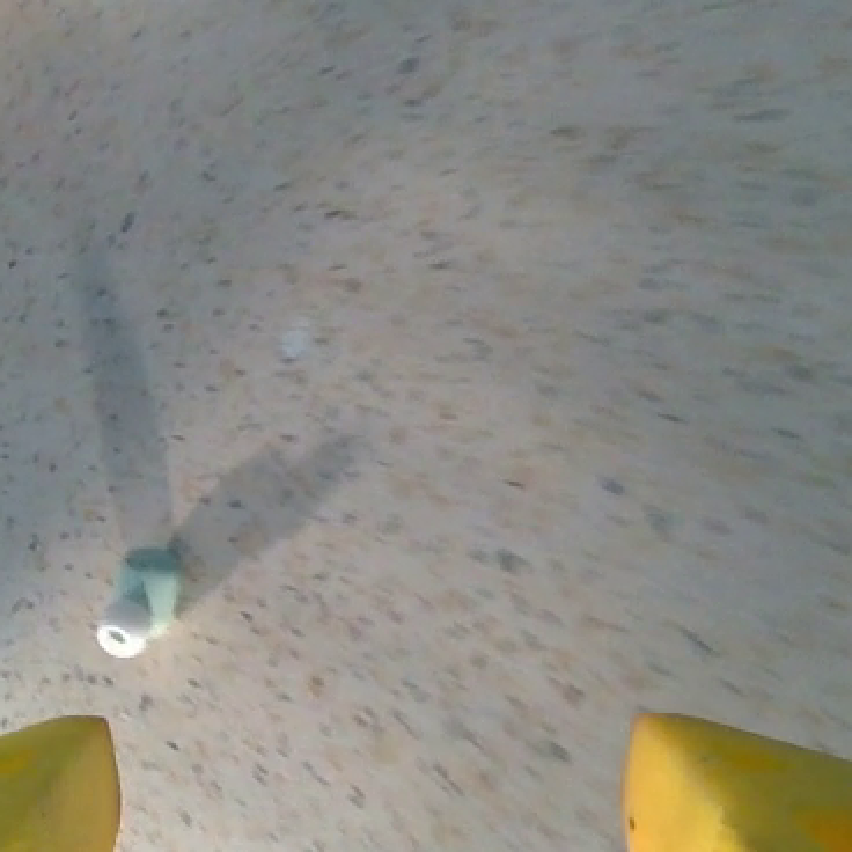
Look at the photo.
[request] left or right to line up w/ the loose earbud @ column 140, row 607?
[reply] left
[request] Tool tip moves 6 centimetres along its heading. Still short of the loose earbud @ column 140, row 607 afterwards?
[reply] yes
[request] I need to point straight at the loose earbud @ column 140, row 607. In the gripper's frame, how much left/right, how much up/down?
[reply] 5.1 centimetres left / 5.7 centimetres down
